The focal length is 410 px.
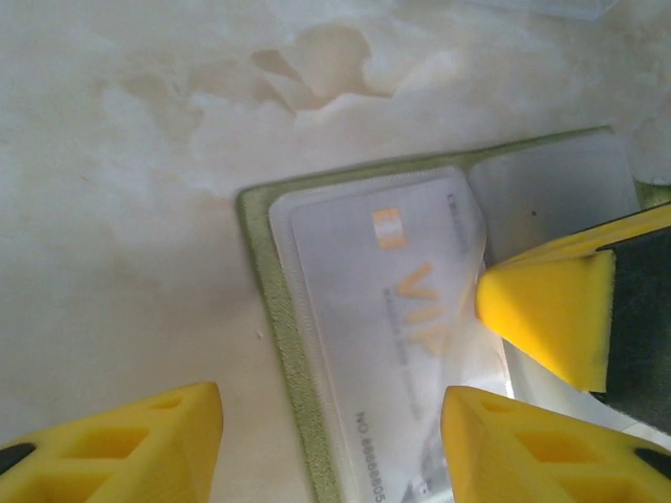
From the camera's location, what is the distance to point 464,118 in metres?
0.14

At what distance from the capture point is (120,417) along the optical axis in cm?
7.3

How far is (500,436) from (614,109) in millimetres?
170

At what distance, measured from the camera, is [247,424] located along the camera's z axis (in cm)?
10.9

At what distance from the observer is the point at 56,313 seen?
0.316ft

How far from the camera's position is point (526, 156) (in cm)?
15.3

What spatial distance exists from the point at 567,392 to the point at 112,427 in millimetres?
135

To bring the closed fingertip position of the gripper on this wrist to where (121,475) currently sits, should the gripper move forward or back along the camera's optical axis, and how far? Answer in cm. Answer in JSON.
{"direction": "back", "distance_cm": 3.7}

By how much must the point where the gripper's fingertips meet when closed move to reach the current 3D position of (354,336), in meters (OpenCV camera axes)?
(0.007, -0.010, 0.027)

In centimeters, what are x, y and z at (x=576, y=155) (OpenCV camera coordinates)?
(9.9, -4.0, 16.3)

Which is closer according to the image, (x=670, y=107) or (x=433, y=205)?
(x=433, y=205)

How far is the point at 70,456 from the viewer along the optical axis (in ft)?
0.21

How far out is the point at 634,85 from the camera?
18.1 centimetres

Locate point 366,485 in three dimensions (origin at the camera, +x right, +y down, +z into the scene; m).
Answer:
(0.011, 0.066, 0.118)

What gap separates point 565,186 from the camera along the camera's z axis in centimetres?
15.7

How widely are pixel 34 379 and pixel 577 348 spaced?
0.12m

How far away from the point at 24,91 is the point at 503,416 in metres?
0.13

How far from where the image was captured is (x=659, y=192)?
0.18 metres

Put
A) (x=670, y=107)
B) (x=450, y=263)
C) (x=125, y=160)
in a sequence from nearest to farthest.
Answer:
(x=125, y=160) < (x=450, y=263) < (x=670, y=107)

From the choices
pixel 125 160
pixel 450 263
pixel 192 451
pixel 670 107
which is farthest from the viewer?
pixel 670 107

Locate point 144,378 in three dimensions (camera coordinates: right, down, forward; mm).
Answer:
(-46, 31, 101)

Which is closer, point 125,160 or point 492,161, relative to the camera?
point 125,160

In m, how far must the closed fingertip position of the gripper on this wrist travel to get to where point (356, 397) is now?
0.03

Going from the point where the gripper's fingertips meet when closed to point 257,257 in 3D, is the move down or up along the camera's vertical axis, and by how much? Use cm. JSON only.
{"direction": "up", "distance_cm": 3.4}

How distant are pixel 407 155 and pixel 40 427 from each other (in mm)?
124

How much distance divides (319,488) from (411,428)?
0.03m

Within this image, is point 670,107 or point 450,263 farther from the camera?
point 670,107
